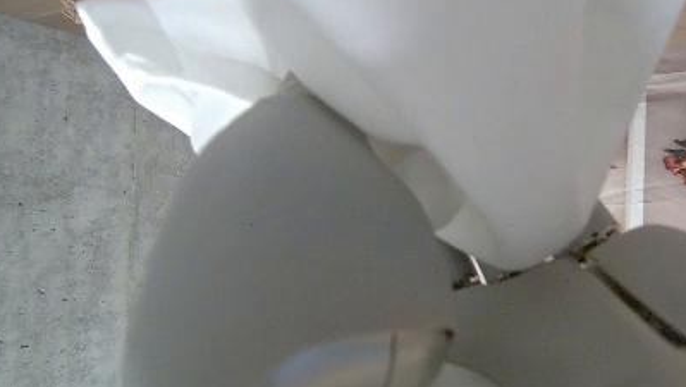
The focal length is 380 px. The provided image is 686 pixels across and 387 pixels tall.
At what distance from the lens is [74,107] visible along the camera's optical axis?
0.87m

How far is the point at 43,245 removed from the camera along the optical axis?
0.86m

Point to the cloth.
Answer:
(435, 31)

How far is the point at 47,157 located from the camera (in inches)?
33.40

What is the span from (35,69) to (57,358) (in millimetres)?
526

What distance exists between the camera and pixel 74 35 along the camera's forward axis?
854 millimetres

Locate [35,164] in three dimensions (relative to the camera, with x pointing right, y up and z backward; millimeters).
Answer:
(-567, 51, -839)

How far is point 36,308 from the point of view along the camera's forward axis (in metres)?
0.87

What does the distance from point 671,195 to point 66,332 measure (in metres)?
1.11

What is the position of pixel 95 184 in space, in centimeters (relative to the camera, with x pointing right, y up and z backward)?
(-50.3, 1.7, -90.6)

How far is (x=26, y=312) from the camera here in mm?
856

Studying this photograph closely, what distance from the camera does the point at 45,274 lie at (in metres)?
0.87

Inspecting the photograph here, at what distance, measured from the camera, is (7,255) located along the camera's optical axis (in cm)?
82.9
